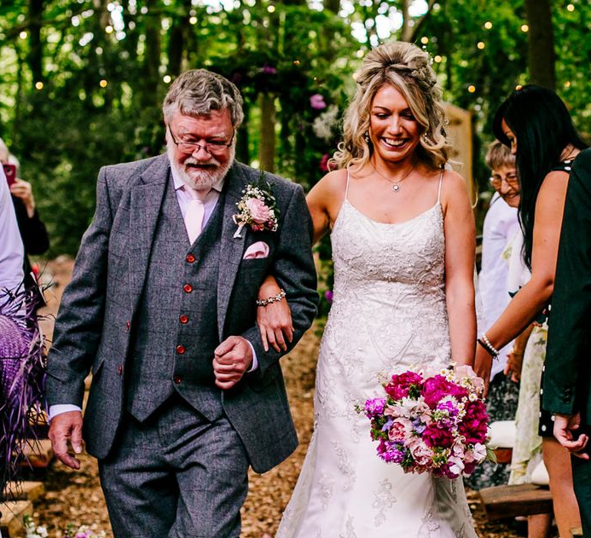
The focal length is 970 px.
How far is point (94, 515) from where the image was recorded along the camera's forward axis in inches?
256

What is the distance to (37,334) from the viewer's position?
155 inches

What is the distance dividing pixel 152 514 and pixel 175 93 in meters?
1.65

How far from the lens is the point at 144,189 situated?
3844mm

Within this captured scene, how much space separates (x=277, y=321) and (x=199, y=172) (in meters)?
0.66

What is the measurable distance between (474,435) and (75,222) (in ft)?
48.2

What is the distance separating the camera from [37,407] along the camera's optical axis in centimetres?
400

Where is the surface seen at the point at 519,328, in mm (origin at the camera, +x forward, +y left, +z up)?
(4330, -997, -265)

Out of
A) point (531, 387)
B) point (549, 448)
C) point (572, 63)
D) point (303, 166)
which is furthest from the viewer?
point (572, 63)

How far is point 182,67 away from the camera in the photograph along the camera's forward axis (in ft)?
57.8

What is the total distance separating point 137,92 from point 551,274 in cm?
1424

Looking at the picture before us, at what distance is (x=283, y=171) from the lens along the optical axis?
9536 mm

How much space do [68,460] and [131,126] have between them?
1354cm

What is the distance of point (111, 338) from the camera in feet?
12.5

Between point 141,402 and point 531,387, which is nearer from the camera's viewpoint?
point 141,402

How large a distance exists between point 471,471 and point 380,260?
1053 millimetres

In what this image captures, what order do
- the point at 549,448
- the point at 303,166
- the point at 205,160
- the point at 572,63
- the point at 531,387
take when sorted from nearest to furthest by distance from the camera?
the point at 205,160
the point at 549,448
the point at 531,387
the point at 303,166
the point at 572,63

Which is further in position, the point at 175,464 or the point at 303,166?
the point at 303,166

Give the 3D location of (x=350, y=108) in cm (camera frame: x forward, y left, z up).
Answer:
(438, -25, 72)

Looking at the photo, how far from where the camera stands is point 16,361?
3.84 m

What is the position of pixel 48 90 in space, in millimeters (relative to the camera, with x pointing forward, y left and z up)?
(17714, 4527, 3262)

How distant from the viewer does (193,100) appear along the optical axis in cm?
366
